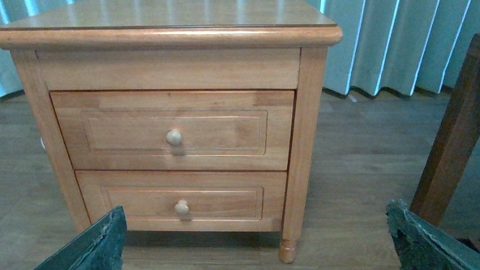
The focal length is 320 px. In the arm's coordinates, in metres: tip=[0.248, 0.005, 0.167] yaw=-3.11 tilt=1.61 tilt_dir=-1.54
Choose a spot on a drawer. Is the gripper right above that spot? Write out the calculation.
Drawer: pixel (154, 130)
Going straight down, the gripper lands: below the image
Error right in the image: about -0.128 m
Error up in the image: about 0.378 m
Image right, in the arm's axes = (cos(yaw), sin(yaw)) = (cos(-3.11), sin(-3.11)) = (-1.000, -0.032)
Image up, in the arm's axes = (-sin(yaw), cos(yaw)) = (0.032, -1.000)
Move = error right * image right + error up * image up = -0.128 * (-1.000, -0.032) + 0.378 * (0.032, -1.000) = (0.140, -0.374) m
Target = tip + move = (0.248, 0.005) + (0.140, -0.374) = (0.388, -0.369) m
Distance to move = sqrt(0.140^2 + (-0.374)^2) = 0.399 m
Lined up (within 0.02 m)? 0.399 >= 0.02, so no
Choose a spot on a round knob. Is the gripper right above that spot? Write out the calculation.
Round knob: pixel (173, 137)
Going straight down, the gripper lands: below the image
Error right in the image: about -0.097 m
Error up in the image: about 0.365 m
Image right, in the arm's axes = (cos(yaw), sin(yaw)) = (cos(-3.11), sin(-3.11)) = (-1.000, -0.032)
Image up, in the arm's axes = (-sin(yaw), cos(yaw)) = (0.032, -1.000)
Move = error right * image right + error up * image up = -0.097 * (-1.000, -0.032) + 0.365 * (0.032, -1.000) = (0.109, -0.362) m
Target = tip + move = (0.248, 0.005) + (0.109, -0.362) = (0.357, -0.357) m
Distance to move = sqrt(0.109^2 + (-0.362)^2) = 0.378 m
Lined up (within 0.02 m)? 0.378 >= 0.02, so no
